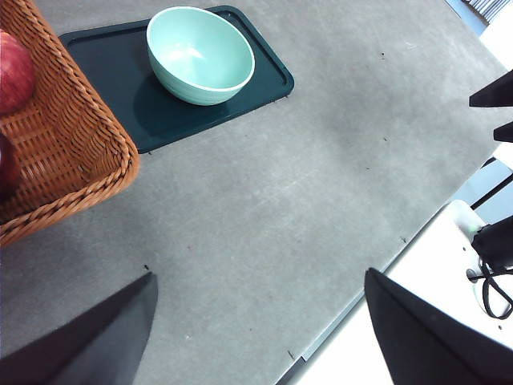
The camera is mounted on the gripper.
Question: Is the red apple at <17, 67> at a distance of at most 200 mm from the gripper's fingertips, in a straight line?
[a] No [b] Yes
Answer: a

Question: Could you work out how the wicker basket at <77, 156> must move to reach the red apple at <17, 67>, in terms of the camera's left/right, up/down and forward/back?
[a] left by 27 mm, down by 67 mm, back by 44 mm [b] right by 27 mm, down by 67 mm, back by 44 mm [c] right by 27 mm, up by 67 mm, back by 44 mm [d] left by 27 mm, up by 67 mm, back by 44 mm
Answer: d

